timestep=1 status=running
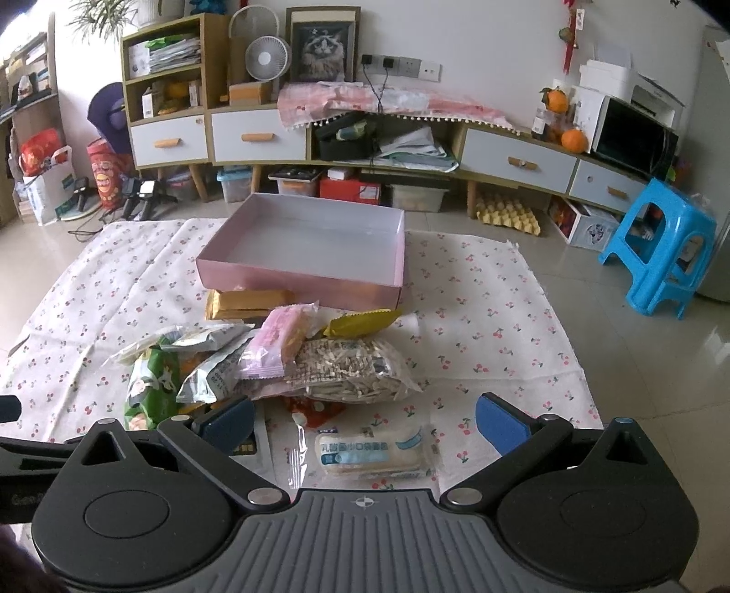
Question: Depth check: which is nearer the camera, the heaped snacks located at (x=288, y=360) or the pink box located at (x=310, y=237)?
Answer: heaped snacks

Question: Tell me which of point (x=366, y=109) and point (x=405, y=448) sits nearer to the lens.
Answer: point (x=405, y=448)

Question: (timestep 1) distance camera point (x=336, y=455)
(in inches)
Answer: 9.5

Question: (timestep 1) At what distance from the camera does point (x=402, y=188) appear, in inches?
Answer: 47.0

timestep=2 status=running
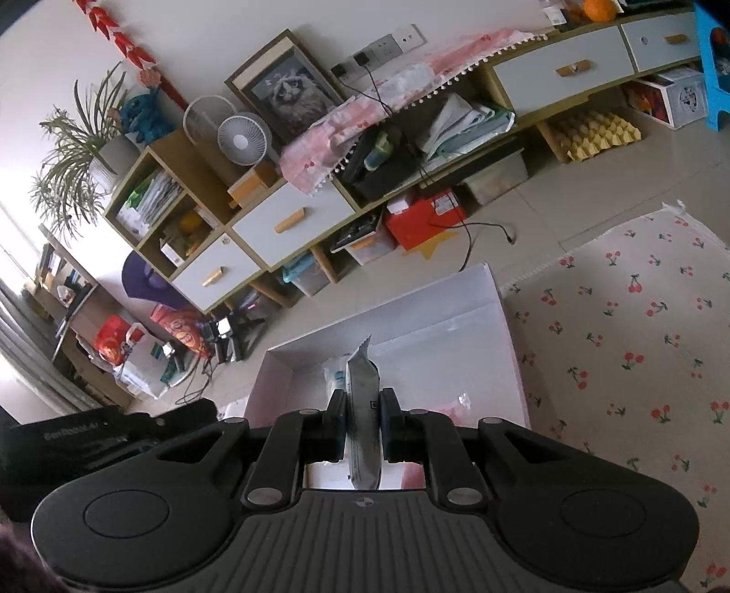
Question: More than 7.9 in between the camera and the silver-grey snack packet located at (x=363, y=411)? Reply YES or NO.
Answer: NO

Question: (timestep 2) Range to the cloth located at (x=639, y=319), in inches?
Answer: 7.2

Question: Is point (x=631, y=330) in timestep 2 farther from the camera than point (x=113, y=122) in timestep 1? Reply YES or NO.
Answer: NO

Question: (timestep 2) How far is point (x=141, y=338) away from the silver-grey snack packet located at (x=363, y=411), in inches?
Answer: 71.0

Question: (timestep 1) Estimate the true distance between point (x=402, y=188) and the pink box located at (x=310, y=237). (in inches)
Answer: 31.8

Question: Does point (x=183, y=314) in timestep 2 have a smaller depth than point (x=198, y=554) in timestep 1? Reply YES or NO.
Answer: NO

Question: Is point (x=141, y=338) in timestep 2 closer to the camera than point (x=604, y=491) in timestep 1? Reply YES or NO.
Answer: NO

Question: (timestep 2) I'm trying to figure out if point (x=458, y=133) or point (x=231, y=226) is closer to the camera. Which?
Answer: point (x=458, y=133)

